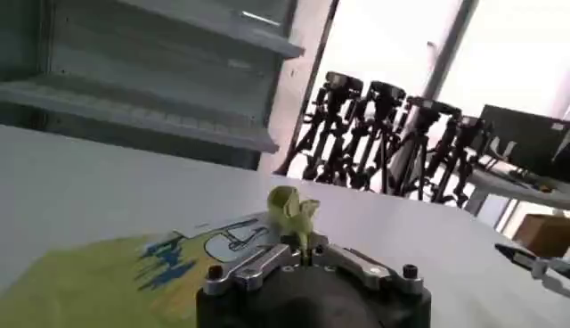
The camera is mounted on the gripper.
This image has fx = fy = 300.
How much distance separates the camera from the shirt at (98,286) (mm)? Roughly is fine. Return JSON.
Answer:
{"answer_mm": 249}
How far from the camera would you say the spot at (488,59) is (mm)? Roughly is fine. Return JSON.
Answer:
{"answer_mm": 1970}
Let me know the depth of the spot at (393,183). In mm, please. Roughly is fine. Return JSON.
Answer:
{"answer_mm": 1643}
